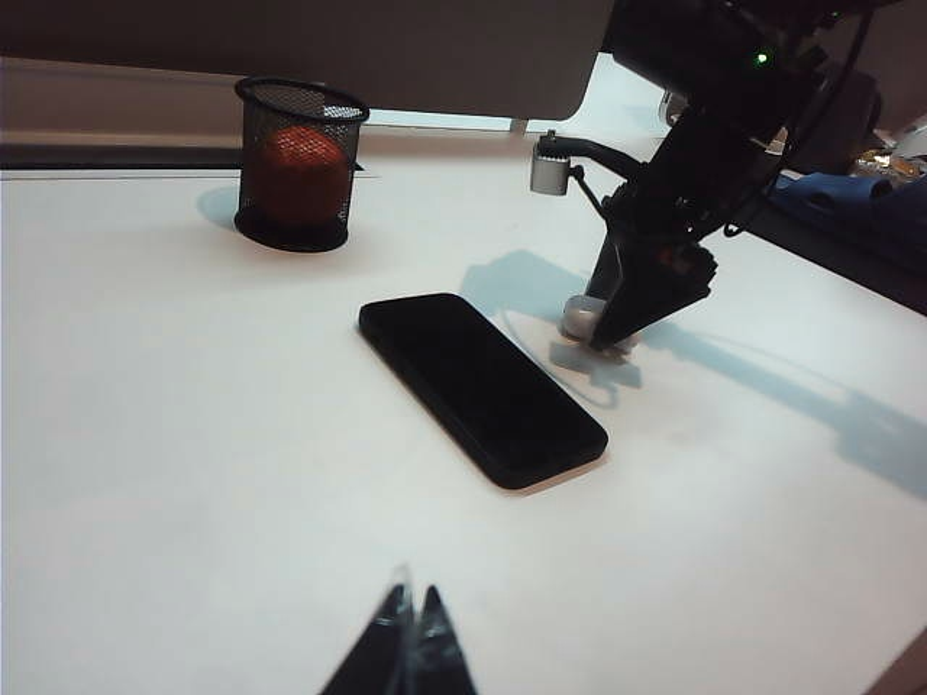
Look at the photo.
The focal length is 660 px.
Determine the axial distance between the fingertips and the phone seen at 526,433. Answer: 21.4 centimetres forward.
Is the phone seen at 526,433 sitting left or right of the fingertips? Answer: The answer is right.
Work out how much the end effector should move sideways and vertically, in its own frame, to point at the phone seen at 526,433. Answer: You'd move 3.3 centimetres right and 12.5 centimetres down.
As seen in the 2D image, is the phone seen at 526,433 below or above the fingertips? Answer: In the 2D image, the phone seen at 526,433 is above the fingertips.
